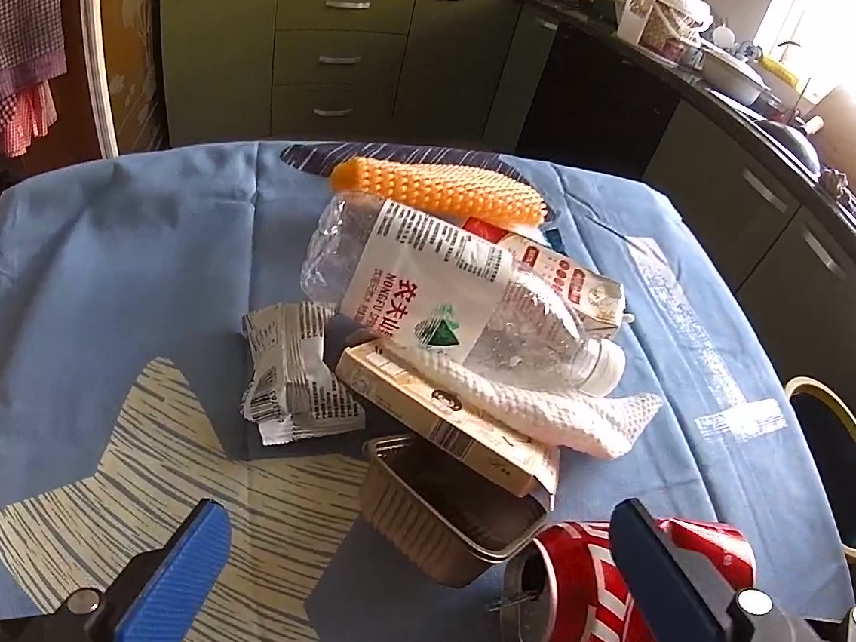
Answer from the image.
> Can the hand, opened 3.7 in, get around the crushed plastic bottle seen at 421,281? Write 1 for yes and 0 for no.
1
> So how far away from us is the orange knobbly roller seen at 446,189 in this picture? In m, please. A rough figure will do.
That's 0.28 m.
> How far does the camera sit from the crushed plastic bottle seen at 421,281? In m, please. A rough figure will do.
I'd say 0.21 m.
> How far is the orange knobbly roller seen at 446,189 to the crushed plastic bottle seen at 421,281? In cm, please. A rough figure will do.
Straight line: 10 cm.
